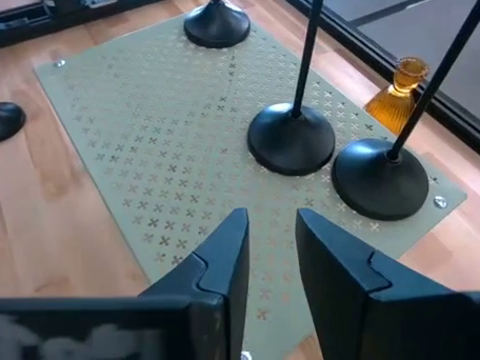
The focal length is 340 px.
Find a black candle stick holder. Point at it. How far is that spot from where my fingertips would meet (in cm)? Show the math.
Where the fingertips would meet: at (279, 226), depth ≈ 10.9 cm
Black candle stick holder: at (217, 26), depth ≈ 33.5 cm
Ahead = object depth - fingertip depth = 33.5 - 10.9 = 22.6 cm
Right of the fingertips ≈ -3.9 cm
Down from the fingertips ≈ -15.7 cm
Distance = sqrt(ahead^2 + right^2 + down^2) = sqrt(22.6^2 + (-3.9)^2 + (-15.7)^2) = 27.8 cm
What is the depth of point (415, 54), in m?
2.023
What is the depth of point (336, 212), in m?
0.239
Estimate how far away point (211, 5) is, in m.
0.337
